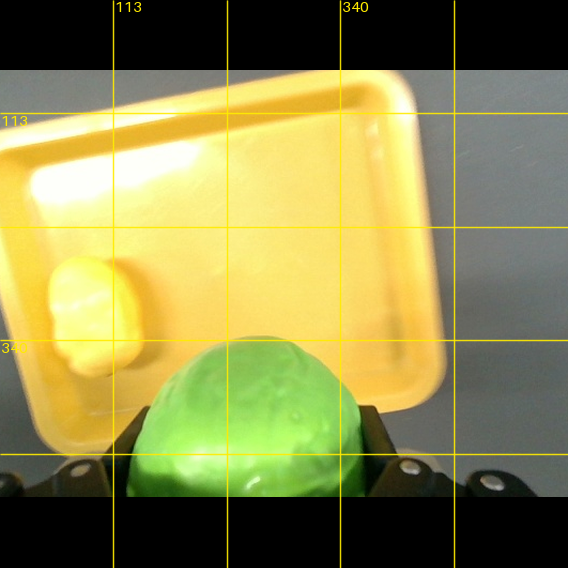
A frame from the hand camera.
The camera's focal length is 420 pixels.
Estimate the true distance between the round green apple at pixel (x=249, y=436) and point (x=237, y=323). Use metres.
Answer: 0.23
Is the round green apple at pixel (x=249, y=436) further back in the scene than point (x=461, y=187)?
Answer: No.
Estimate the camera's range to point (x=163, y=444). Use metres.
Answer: 0.11
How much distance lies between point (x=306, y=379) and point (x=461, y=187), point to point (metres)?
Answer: 0.26
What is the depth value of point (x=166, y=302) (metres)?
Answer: 0.34
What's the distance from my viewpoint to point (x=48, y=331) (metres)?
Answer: 0.32
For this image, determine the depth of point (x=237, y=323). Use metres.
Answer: 0.34
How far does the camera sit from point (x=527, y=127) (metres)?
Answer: 0.33
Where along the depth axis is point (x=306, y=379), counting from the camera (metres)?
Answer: 0.13
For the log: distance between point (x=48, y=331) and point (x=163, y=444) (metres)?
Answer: 0.25
